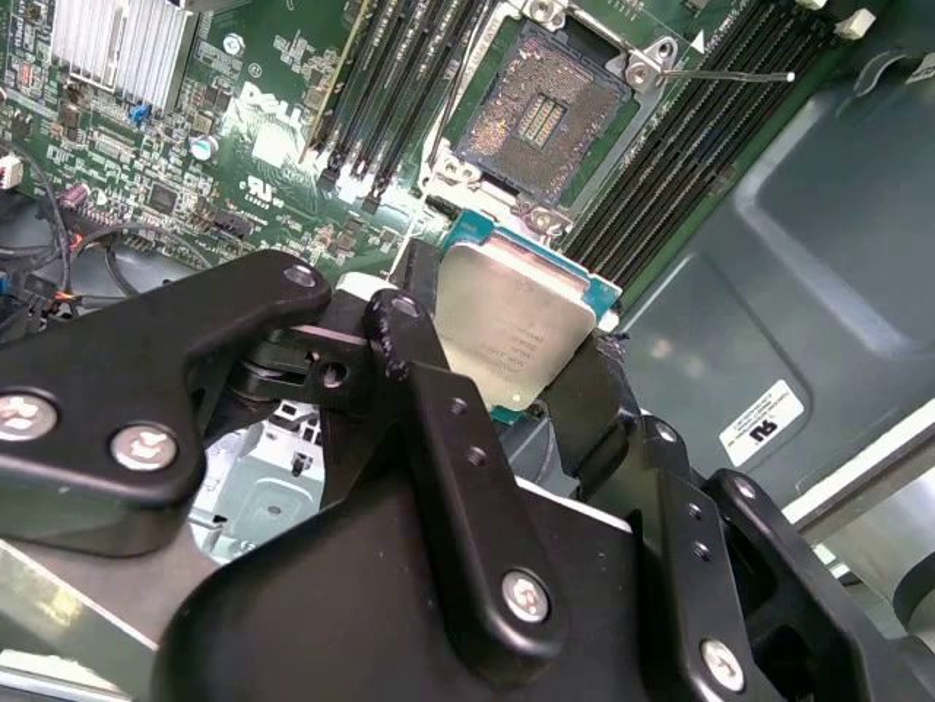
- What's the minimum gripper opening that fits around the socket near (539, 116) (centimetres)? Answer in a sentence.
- The socket near (539, 116) is roughly 4.8 centimetres across.
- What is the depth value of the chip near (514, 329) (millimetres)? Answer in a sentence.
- Along the camera's viewing axis, the chip near (514, 329) is 147 millimetres out.
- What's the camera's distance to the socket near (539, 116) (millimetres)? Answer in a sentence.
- The camera sees the socket near (539, 116) at a depth of 238 millimetres.
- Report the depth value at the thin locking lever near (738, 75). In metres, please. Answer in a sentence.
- The camera sees the thin locking lever near (738, 75) at a depth of 0.218 metres.
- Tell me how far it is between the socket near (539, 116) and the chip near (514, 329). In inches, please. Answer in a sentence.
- The socket near (539, 116) and the chip near (514, 329) sit about 5.1 inches from each other.
